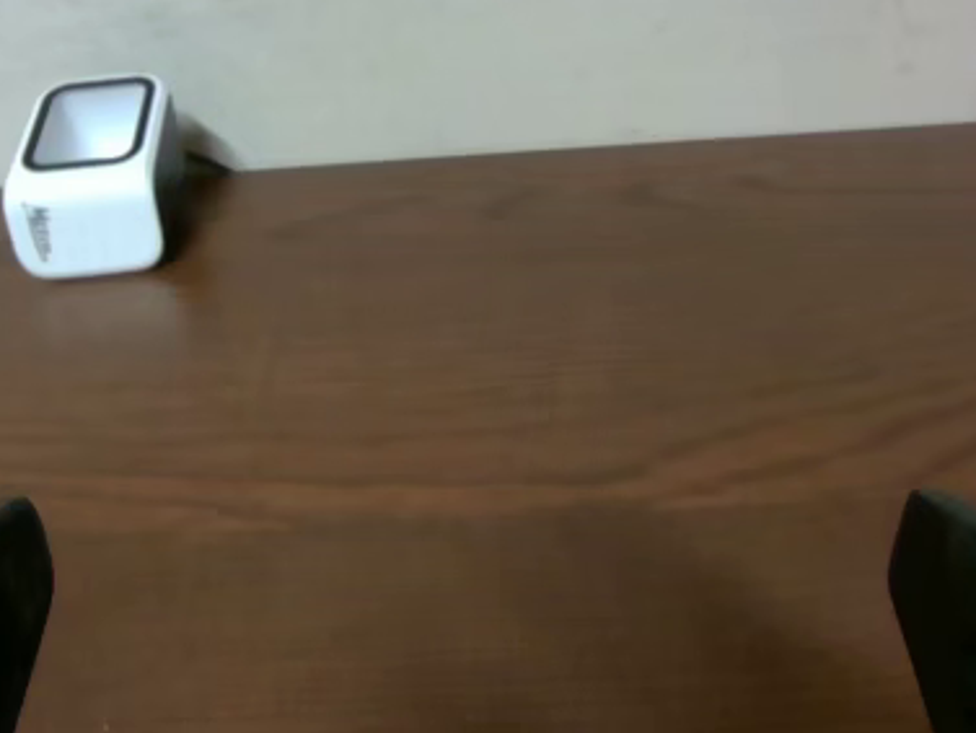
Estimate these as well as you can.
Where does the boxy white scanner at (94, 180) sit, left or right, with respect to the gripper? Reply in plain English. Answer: The boxy white scanner at (94, 180) lies to the gripper's left.
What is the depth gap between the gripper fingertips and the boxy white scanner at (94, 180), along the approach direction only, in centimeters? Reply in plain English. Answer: Along the gripper's pointing direction, the boxy white scanner at (94, 180) lies ahead of the fingertips by 38.6 centimeters.
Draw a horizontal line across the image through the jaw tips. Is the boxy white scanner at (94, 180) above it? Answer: Yes.
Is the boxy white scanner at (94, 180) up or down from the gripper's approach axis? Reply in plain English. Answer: In gripper coordinates, pointing straight at the boxy white scanner at (94, 180) requires the gripper to move down.
